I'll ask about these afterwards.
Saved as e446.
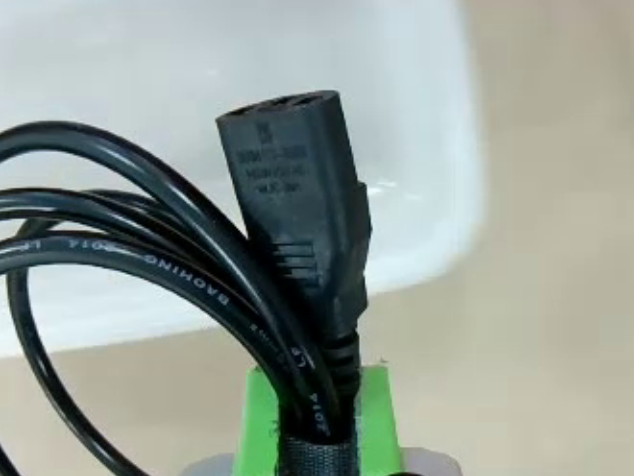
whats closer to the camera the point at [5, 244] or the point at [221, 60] The point at [5, 244], by the look of it.
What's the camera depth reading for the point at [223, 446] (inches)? Roughly 16.0 in from the viewpoint.
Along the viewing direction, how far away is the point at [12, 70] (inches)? Somewhere near 14.1 in.
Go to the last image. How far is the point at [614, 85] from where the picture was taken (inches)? It's roughly 14.6 in from the lens.
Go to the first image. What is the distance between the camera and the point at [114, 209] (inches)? 5.2 in or so.
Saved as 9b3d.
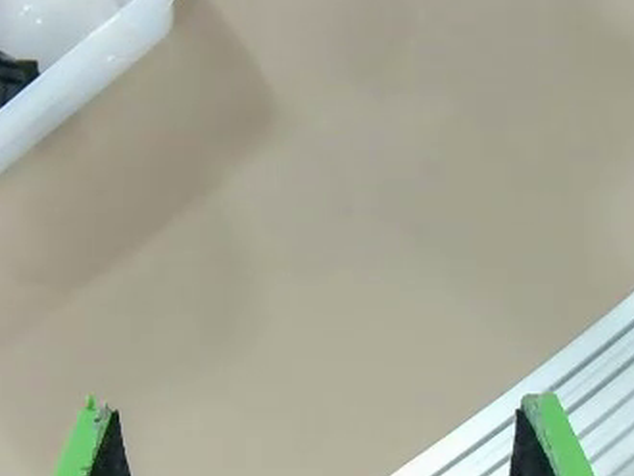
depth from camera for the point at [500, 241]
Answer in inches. 19.7 in, roughly.
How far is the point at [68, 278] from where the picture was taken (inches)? Roughly 19.2 in from the viewpoint.
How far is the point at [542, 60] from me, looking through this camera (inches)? 19.9 in from the camera.
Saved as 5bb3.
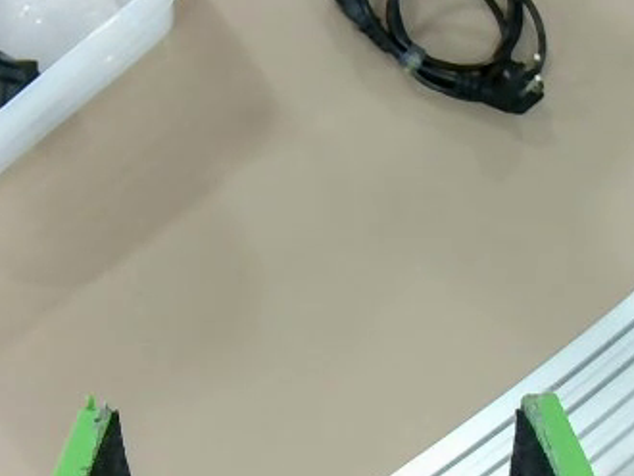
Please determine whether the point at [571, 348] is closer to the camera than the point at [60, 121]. no
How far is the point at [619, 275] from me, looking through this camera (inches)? It's about 19.8 in away.
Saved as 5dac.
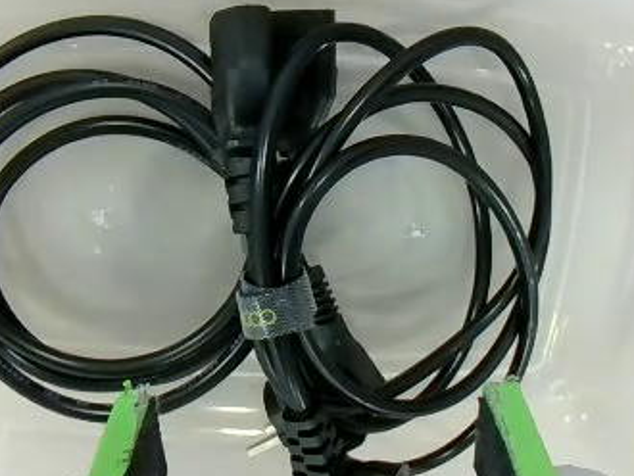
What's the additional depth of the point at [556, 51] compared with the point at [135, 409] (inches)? About 3.9 in.
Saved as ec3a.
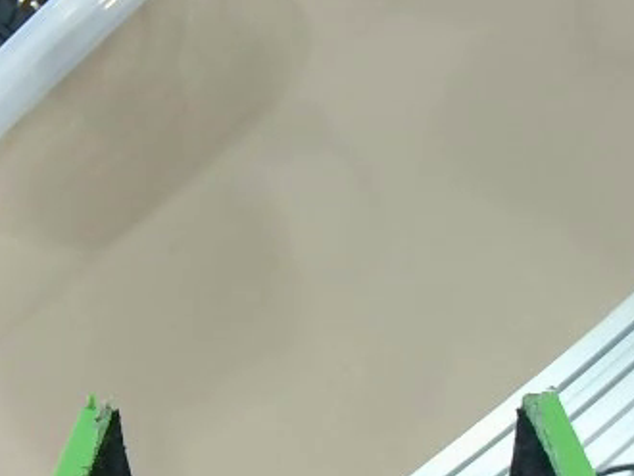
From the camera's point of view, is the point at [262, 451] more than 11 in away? yes
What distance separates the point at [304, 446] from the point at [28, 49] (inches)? My estimate is 11.7 in.
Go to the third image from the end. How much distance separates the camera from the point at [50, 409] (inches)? About 19.1 in from the camera.
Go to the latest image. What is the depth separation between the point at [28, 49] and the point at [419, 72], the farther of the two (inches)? Something like 4.1 in.
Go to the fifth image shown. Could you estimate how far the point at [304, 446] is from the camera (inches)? I'd say 17.5 in.
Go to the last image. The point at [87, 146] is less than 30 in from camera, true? yes
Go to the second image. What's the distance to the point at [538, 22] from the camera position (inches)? It's 19.9 in away.
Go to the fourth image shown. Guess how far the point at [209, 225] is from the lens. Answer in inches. Maybe 9.5 in.
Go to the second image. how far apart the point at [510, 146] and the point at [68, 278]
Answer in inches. Roughly 13.4 in.
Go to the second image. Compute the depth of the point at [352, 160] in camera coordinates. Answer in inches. I'd say 19.6 in.
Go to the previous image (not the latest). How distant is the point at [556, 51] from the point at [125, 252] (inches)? It comes to 6.7 in.
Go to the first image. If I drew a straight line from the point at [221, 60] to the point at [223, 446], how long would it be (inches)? I'd say 8.9 in.
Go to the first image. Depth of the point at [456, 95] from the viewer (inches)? That's 10.2 in.
